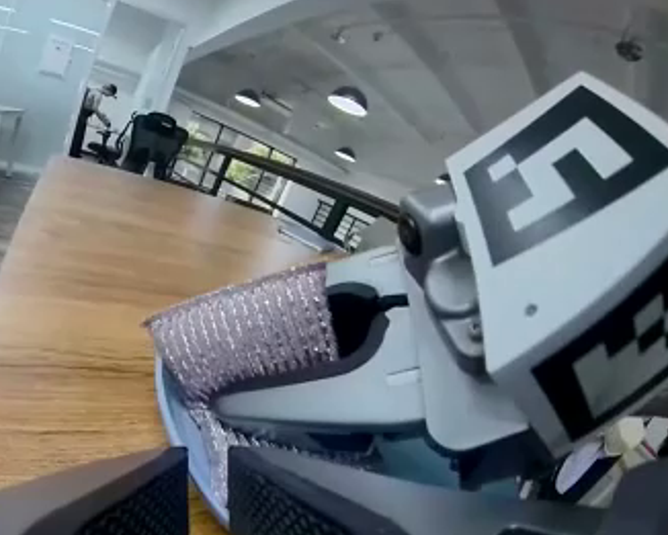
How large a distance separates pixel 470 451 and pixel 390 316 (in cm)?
5.8

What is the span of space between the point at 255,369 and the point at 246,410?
2.0cm

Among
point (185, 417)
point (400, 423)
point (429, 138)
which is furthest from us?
point (429, 138)

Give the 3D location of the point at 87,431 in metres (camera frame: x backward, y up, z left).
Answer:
(-0.095, -0.075, 0.105)

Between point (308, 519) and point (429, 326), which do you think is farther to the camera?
point (429, 326)

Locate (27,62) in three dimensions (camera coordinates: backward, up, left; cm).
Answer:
(-189.4, 240.5, 295.7)

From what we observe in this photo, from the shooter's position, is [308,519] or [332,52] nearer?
[308,519]

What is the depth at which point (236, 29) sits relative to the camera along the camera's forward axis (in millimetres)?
2498

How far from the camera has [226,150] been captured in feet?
7.255

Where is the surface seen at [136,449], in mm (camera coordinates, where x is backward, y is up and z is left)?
(-105, -85, 84)

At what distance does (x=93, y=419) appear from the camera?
0.336ft

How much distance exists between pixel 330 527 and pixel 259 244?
23.01 inches

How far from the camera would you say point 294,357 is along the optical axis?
0.137 metres

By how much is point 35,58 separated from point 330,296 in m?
4.196

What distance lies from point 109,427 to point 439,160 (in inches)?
274.74

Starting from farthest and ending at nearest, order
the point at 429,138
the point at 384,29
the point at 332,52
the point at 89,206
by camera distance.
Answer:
the point at 429,138 → the point at 332,52 → the point at 384,29 → the point at 89,206

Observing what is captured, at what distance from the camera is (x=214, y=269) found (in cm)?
36.8

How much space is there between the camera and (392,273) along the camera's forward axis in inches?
5.82

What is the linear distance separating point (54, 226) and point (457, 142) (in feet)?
22.207

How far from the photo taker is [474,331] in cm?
9.7

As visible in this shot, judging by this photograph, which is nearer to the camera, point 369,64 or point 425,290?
point 425,290

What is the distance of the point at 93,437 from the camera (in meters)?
0.095

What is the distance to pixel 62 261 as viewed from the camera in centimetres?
19.6
